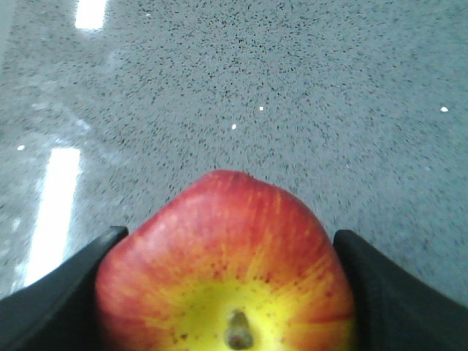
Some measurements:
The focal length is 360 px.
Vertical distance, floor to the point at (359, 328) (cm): 19.7
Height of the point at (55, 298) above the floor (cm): 20.9
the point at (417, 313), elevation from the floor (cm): 21.8
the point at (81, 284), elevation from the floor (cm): 20.4
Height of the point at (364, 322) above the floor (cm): 20.0
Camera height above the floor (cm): 29.1
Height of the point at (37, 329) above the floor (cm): 21.6
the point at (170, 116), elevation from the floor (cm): 0.0
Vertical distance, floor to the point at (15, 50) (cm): 0.0
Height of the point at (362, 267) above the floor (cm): 19.9
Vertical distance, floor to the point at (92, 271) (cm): 19.8
